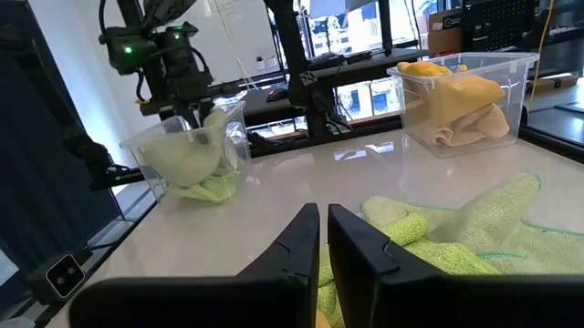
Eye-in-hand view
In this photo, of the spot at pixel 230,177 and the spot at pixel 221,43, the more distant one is the spot at pixel 221,43.
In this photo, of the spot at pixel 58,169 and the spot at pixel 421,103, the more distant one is the spot at pixel 58,169.
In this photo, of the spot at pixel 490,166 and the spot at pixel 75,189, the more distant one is the spot at pixel 75,189.
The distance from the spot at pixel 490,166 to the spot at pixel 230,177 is 46 cm.
